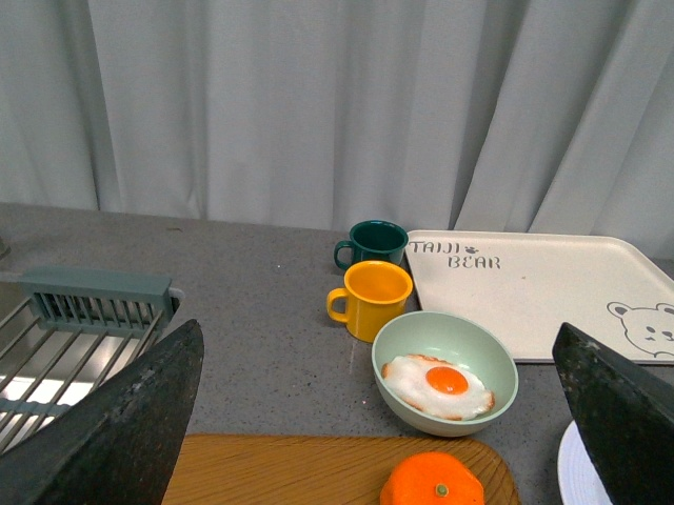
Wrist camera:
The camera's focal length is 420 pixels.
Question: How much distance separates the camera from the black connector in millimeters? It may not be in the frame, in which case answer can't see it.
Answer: can't see it

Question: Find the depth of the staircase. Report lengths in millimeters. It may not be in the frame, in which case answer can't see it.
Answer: can't see it

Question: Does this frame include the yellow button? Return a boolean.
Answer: false

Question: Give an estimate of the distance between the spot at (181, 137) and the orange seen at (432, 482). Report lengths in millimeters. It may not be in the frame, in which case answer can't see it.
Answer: Close to 572 mm.

